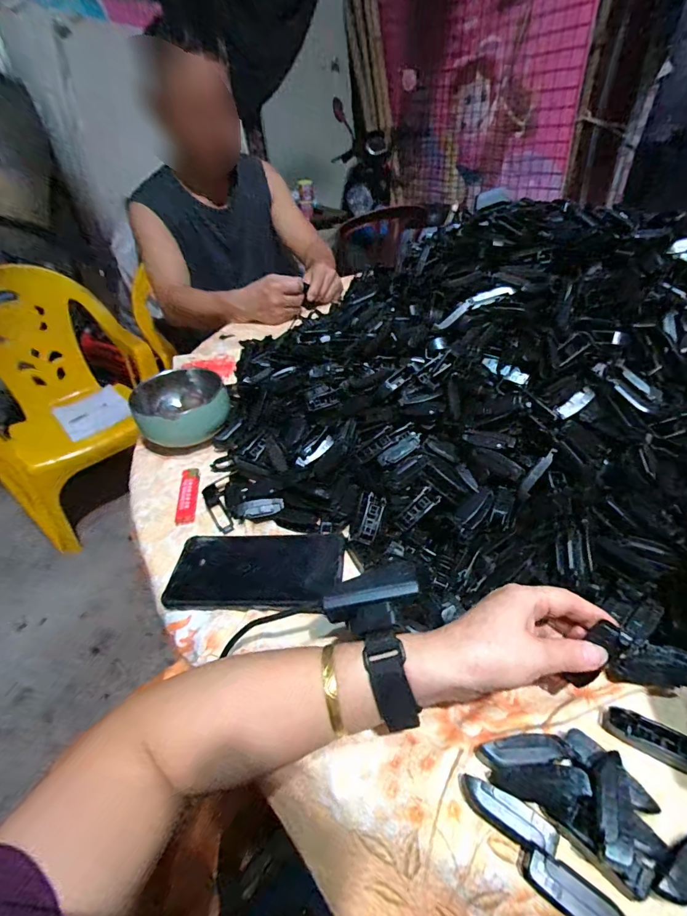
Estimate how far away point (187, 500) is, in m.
0.46
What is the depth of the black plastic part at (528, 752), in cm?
26.9
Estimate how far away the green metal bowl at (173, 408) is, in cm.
54.4
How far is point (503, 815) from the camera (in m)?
0.24
